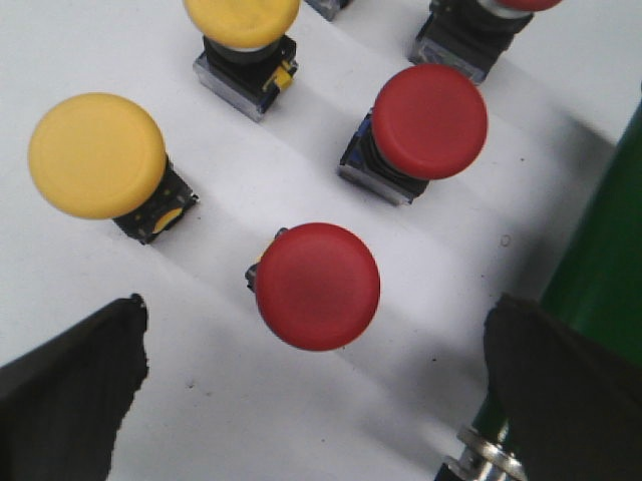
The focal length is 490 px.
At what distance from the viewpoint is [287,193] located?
0.23 m

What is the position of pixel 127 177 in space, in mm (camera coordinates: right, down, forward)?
(-57, -12, 144)

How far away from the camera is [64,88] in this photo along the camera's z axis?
22.0cm

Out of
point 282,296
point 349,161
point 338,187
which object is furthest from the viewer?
point 338,187

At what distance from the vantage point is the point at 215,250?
0.22 m

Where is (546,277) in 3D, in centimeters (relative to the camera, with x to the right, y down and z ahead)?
(10.6, 2.8, 23.4)

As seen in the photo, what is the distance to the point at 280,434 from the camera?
8.20 inches

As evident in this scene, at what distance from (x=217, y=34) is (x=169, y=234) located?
9.4cm

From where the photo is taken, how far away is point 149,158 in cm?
14.6

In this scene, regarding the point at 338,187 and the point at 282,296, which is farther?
the point at 338,187

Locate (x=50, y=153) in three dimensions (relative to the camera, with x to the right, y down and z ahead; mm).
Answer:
(-78, -19, 143)

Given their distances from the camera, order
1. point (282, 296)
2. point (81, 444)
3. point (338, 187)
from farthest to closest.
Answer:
1. point (338, 187)
2. point (282, 296)
3. point (81, 444)

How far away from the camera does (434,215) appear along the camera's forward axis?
0.23 m

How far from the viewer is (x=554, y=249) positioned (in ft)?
0.78

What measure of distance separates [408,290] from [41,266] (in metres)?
0.16

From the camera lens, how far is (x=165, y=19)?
9.09 inches

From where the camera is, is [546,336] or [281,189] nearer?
[546,336]

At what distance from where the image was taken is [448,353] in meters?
0.22

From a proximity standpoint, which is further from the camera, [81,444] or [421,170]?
[421,170]

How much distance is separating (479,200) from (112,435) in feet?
0.63

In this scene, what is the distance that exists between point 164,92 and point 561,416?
20.3 cm

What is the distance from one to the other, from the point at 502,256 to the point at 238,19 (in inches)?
6.20

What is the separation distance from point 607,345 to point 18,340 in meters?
0.22
